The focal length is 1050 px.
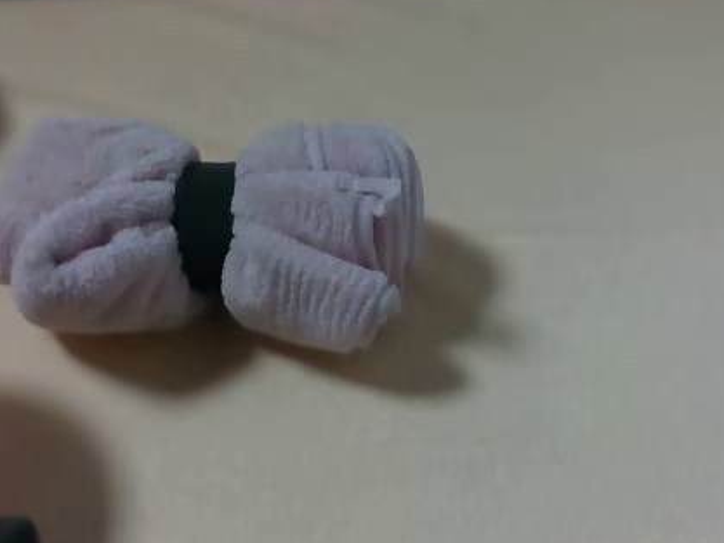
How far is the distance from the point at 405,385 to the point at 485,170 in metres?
0.145

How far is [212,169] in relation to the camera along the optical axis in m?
0.458

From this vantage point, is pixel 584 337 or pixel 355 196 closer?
pixel 355 196

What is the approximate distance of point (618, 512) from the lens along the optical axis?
41.4 cm

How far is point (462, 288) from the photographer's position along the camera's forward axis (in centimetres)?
49.8

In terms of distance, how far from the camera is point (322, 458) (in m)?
0.438

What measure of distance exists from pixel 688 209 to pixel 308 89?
8.66 inches

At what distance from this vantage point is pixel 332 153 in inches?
17.60

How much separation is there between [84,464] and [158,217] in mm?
106

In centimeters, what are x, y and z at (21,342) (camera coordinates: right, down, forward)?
(-15.3, 3.2, 48.7)

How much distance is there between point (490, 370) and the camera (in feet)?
1.524

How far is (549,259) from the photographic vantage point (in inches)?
20.02

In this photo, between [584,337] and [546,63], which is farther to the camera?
[546,63]

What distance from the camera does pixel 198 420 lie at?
0.454m

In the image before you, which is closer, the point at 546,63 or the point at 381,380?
the point at 381,380

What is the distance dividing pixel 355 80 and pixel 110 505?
28.6 centimetres

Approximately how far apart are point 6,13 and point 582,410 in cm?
43.0

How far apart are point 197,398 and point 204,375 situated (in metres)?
0.012

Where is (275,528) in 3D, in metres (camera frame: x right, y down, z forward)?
(-0.034, 0.102, 0.417)

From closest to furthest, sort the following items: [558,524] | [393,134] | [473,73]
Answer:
1. [558,524]
2. [393,134]
3. [473,73]

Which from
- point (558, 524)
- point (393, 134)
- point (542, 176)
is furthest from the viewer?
point (542, 176)

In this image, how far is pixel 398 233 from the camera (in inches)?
17.27

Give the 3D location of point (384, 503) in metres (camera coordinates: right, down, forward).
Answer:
(0.009, 0.094, 0.422)
